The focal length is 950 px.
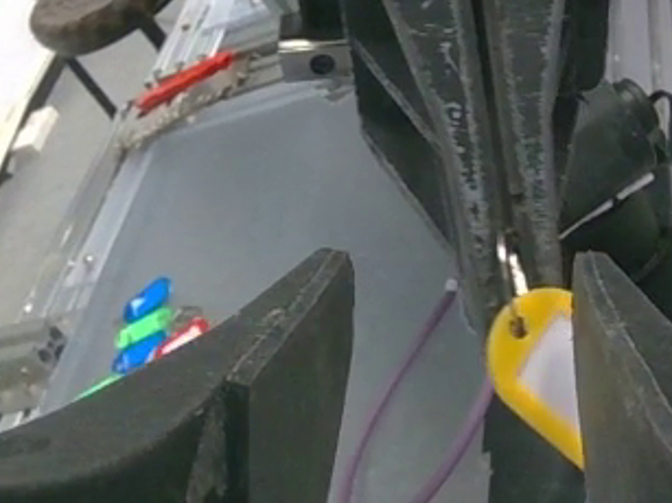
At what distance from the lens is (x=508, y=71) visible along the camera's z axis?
0.164 m

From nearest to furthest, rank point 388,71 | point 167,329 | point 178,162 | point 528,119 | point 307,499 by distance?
point 307,499
point 528,119
point 388,71
point 167,329
point 178,162

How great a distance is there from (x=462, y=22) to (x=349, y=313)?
0.192ft

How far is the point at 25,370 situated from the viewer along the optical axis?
31.70 inches

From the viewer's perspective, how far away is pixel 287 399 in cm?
10.4

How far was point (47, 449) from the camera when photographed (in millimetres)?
78

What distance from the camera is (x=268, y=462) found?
9.7 cm

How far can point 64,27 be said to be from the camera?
162.0 cm

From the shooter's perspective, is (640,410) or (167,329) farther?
(167,329)

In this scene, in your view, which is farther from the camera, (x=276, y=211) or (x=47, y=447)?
(x=276, y=211)

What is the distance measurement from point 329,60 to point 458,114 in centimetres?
7.0

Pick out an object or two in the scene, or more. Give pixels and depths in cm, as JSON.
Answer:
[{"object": "flat yellow key tag", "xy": [539, 377], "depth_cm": 15.6}]

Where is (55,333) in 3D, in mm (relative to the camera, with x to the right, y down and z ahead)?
(-218, 62, 813)

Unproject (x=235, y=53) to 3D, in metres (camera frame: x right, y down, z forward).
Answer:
(-0.101, -0.205, 0.993)

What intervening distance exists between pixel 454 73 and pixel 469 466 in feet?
1.306

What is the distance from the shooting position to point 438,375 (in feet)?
1.907

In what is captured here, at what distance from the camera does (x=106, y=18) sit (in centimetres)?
155.0

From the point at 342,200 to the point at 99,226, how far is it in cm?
27.3
